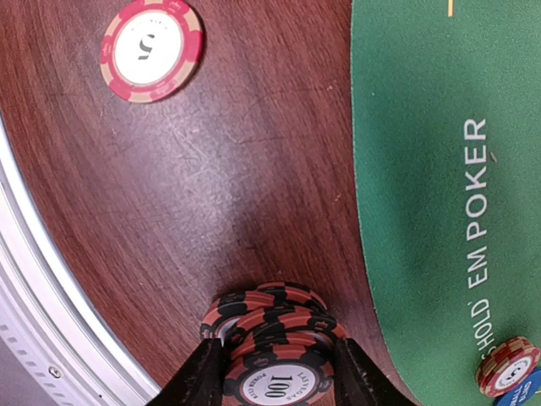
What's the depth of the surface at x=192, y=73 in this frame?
~9 cm

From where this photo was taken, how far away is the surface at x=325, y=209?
~10 cm

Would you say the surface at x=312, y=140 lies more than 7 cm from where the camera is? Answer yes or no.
yes

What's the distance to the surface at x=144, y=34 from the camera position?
~8 cm

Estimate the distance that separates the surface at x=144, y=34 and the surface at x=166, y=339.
~13 cm

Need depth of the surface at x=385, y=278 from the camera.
~10 cm

